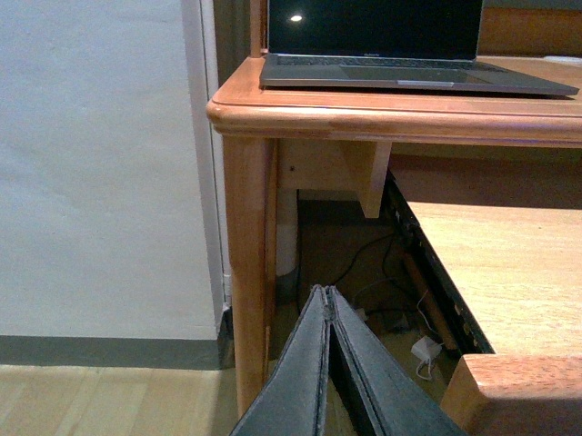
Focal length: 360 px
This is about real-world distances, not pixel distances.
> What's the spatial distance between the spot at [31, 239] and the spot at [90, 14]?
approx 428 millimetres
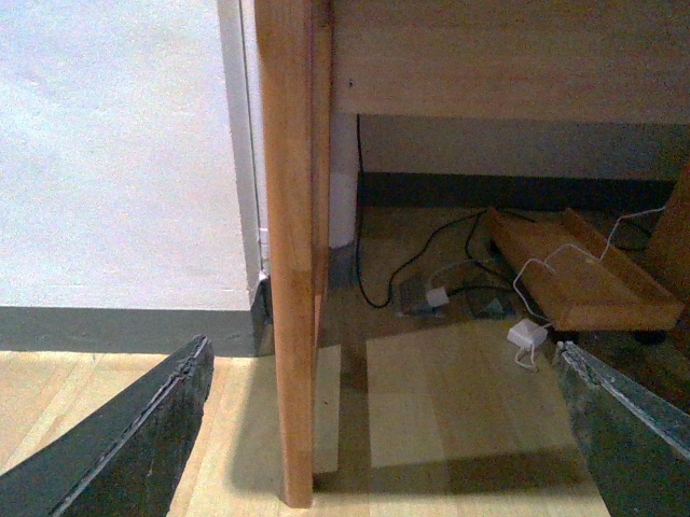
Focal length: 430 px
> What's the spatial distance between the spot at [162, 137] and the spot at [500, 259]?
approx 940 millimetres
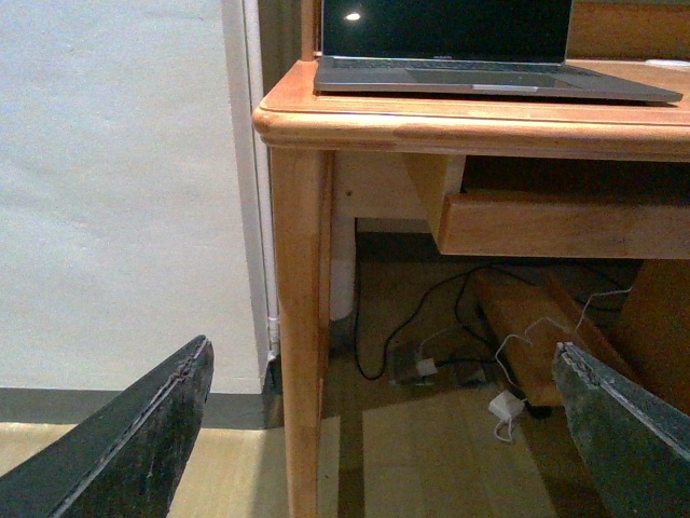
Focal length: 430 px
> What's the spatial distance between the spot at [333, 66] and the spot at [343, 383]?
approx 774 millimetres
